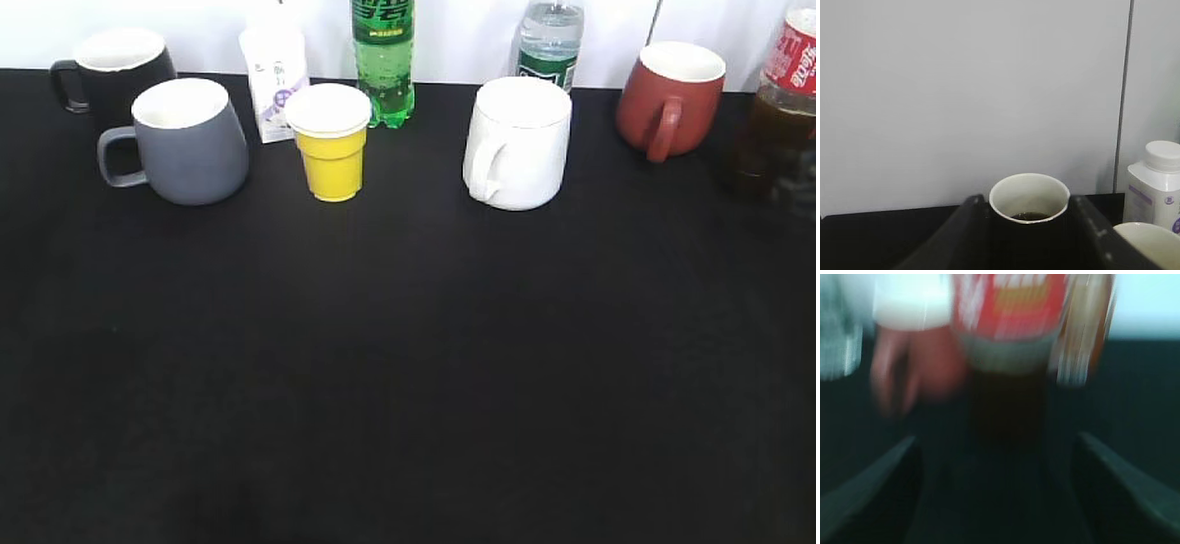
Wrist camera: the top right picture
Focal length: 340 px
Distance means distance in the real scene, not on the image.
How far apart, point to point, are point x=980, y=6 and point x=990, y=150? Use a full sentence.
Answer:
Taking depth into account, point x=980, y=6 and point x=990, y=150 are 165mm apart.
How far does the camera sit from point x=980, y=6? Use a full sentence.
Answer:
The scene depth at point x=980, y=6 is 360mm.
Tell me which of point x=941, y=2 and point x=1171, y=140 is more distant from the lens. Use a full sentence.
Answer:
Of point x=941, y=2 and point x=1171, y=140, the camera is farther from point x=1171, y=140.
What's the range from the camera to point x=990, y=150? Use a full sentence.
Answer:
The camera sees point x=990, y=150 at a depth of 423mm.
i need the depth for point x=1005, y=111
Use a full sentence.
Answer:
The image puts point x=1005, y=111 at a depth of 402mm.
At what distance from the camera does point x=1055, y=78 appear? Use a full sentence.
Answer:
From the viewpoint of this photo, point x=1055, y=78 is 383mm away.
